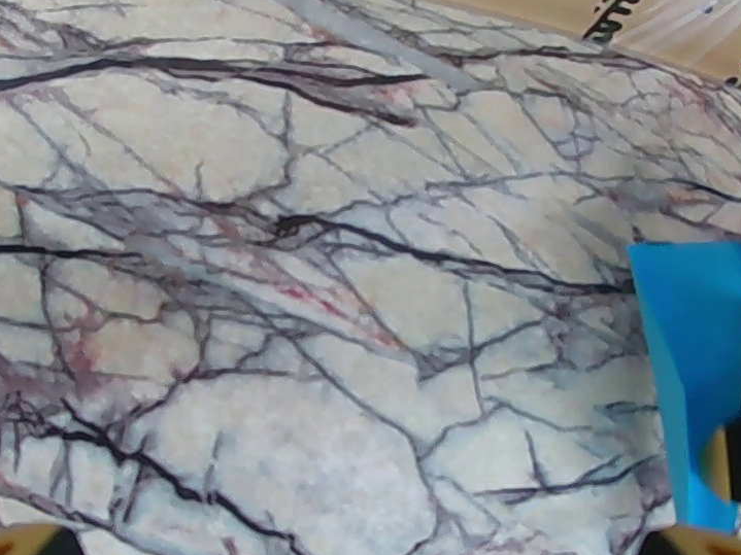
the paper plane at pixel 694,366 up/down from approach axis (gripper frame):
Down by 10 centimeters.
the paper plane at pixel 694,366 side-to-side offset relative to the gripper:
Right by 16 centimeters.
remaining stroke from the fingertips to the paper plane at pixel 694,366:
16 centimeters.
